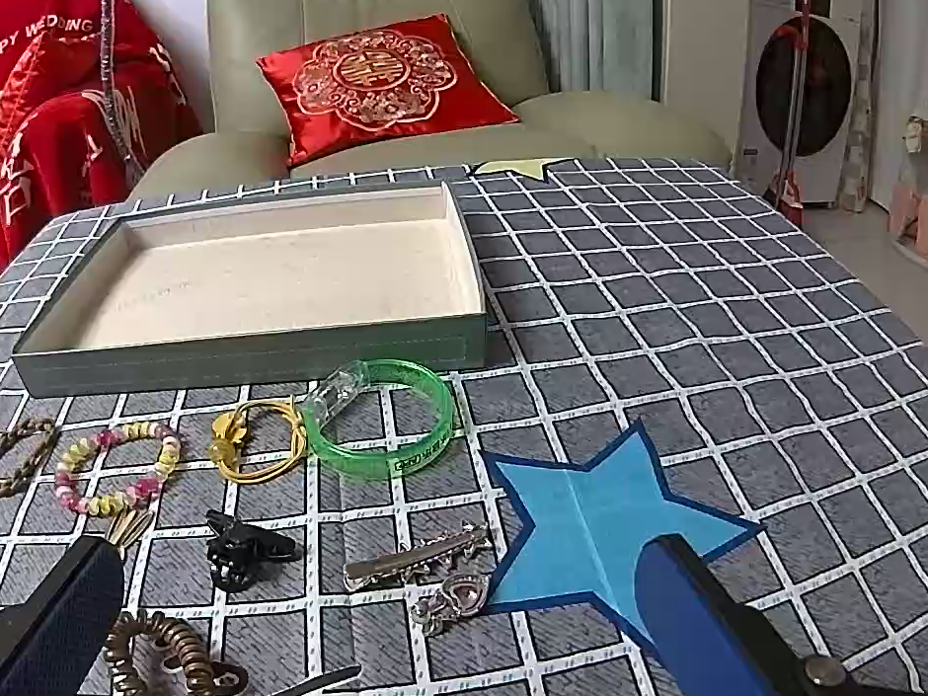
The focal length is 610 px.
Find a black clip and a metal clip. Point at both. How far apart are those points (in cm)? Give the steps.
Black clip: at (236, 552), depth ≈ 23.2 cm
Metal clip: at (406, 566), depth ≈ 23.1 cm
Difference in the image plane ≈ 6.8 cm
Depth difference = 23.2 - 23.1 = 0.1 cm
Total distance = sqrt(difference in the image plane^2 + depth difference^2) = sqrt(6.8^2 + 0.1^2) = 6.8 cm
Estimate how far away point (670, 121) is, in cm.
89.3
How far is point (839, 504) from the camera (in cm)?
22.6
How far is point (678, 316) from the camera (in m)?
0.36
